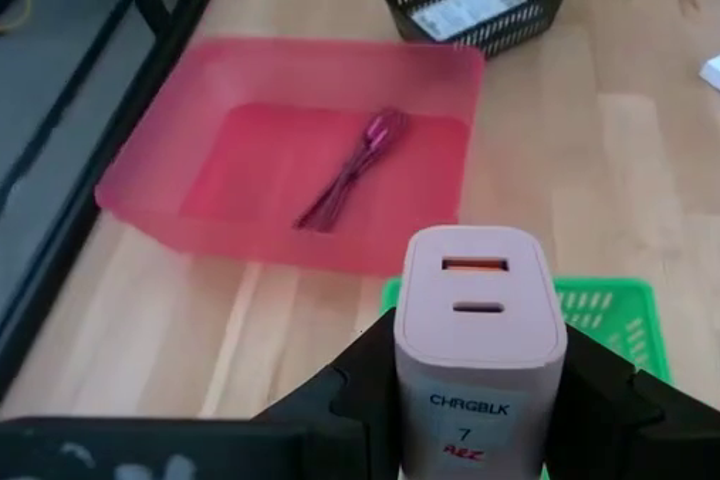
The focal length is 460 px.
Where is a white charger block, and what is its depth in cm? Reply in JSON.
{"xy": [482, 340], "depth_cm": 7.1}
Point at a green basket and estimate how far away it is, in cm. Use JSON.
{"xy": [608, 306], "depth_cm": 27.4}
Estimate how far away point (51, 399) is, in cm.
30.6
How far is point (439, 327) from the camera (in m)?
0.074
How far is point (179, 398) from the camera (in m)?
0.302
